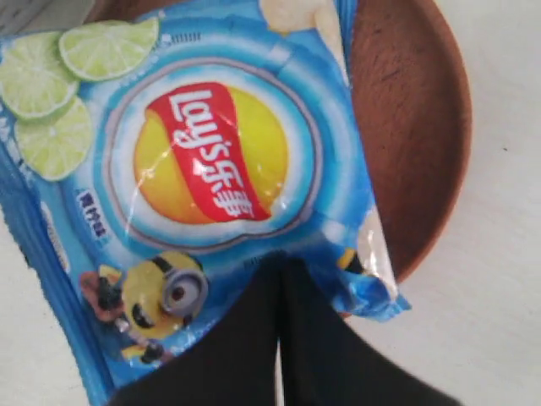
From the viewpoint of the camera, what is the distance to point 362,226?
0.354 ft

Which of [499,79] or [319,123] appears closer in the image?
[319,123]

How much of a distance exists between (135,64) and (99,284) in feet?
0.200

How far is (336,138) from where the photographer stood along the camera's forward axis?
0.358ft

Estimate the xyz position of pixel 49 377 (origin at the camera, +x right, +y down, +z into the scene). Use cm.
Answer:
(-10.3, 8.9, 19.6)

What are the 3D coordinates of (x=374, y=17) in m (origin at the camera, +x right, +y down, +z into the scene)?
(0.037, -0.060, 0.148)

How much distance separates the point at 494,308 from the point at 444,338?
0.082ft

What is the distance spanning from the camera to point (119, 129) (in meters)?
0.113

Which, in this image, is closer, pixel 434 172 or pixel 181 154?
pixel 181 154

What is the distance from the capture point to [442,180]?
15.9cm

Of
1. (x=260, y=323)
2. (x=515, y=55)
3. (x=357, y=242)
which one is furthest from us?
(x=515, y=55)

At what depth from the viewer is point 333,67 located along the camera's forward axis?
11.0 centimetres

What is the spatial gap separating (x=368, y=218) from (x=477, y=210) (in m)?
0.084

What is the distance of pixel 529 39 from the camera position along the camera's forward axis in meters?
0.154

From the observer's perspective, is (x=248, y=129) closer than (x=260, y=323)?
No

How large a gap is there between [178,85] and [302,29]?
3.6cm

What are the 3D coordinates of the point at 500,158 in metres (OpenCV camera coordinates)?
(0.090, -0.011, 0.164)

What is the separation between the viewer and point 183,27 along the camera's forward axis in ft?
0.378

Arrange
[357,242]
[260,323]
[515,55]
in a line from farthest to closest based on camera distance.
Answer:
[515,55]
[357,242]
[260,323]

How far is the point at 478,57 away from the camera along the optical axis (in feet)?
0.512

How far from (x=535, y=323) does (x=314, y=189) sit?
13.7 centimetres

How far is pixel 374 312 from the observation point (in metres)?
0.112

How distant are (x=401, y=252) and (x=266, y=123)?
0.291ft
